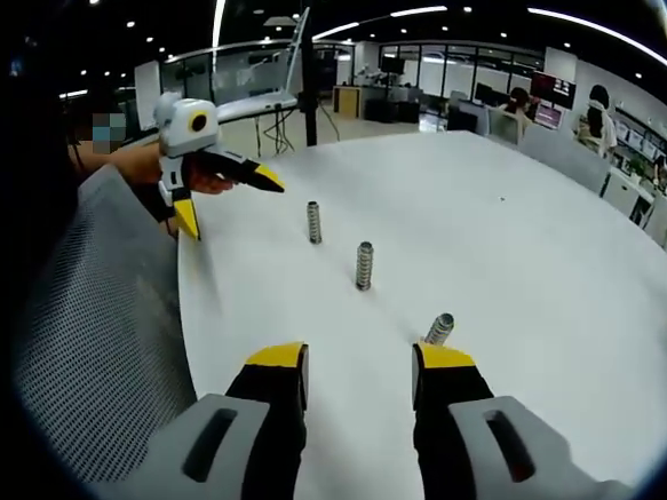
Along the viewing direction, how far away is the point at x=545, y=259? Reply in plain English.
Looking through the camera, the point at x=545, y=259 is about 27.6 cm away.
Does the point at x=366, y=258 fall at a range of less than 11 cm from the camera? True or false?
False
Work out how far the point at x=366, y=258 is from the point at x=301, y=96. Reply in plain English.
As the crow flies, the point at x=366, y=258 to the point at x=301, y=96 is 66.6 cm.
distance from camera to the point at x=462, y=86? Reply in plain English.
The point at x=462, y=86 has a depth from the camera of 398.1 cm.
nearer the camera? the point at x=301, y=96 or the point at x=492, y=84
Reply in plain English.
When the point at x=301, y=96 and the point at x=492, y=84 are compared by distance to the camera, the closer is the point at x=301, y=96.
